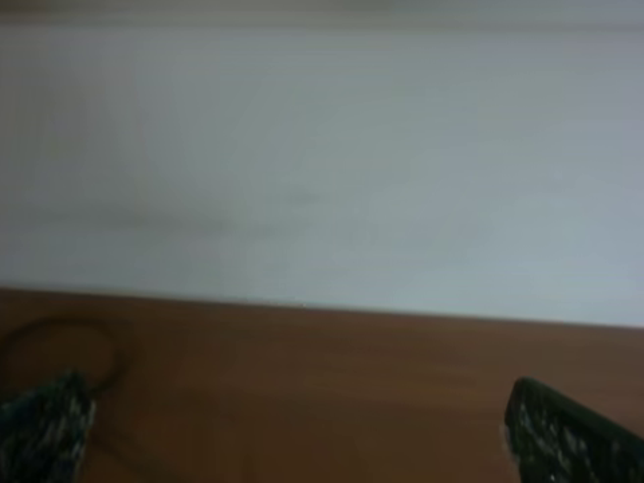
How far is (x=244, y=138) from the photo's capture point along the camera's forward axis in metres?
0.492

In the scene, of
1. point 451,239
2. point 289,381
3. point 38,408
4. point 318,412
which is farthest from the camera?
point 451,239

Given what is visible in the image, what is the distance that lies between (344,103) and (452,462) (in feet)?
1.245

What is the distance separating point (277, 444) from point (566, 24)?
492mm

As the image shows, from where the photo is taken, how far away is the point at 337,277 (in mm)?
588

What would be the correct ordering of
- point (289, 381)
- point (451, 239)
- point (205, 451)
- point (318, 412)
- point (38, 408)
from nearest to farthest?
point (38, 408)
point (205, 451)
point (318, 412)
point (289, 381)
point (451, 239)

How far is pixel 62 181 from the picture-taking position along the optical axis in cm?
54.1

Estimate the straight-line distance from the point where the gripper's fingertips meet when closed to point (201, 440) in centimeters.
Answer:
40.5

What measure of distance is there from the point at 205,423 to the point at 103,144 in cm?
34.3

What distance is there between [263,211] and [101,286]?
29.0cm

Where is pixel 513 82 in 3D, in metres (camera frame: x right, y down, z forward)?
(0.190, -0.159, 0.439)

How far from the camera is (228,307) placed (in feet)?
2.015

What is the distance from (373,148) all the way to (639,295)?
39.6 centimetres

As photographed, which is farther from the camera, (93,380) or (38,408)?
(93,380)

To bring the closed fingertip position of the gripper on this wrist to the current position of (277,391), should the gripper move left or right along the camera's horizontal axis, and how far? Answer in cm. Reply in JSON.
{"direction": "left", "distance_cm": 4.8}

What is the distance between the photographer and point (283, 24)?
1.397ft

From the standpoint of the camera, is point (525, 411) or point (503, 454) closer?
point (525, 411)

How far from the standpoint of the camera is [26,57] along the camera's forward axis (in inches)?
18.12

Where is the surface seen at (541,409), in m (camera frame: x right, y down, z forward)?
(0.043, 0.033, 0.086)

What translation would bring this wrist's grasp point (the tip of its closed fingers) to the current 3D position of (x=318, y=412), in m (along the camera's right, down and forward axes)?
(0.000, 0.153, 0.380)

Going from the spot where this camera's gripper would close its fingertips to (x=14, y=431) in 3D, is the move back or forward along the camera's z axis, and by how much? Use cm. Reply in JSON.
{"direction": "back", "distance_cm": 2.8}

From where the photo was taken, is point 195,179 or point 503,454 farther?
point 195,179

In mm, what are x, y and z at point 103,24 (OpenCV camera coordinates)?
(-224, -223, 437)

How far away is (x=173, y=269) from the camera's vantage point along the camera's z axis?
1.982ft

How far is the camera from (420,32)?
16.56 inches

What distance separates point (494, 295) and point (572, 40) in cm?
31.1

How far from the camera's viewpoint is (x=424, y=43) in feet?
1.397
